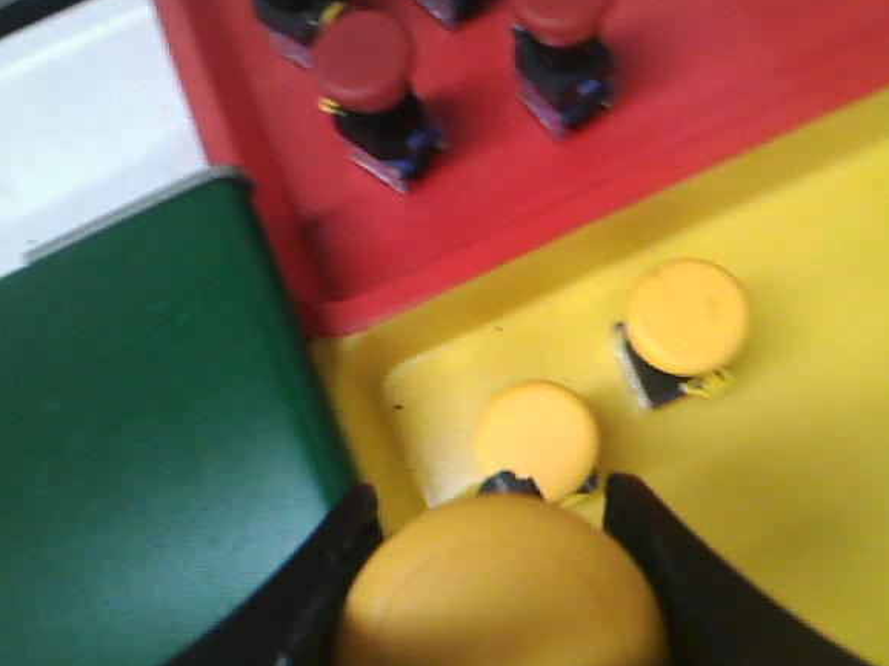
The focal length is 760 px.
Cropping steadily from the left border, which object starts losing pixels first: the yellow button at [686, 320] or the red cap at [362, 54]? The red cap
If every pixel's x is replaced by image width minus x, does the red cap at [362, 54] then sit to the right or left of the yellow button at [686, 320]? Right
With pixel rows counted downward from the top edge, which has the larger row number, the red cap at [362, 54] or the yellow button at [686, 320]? The yellow button
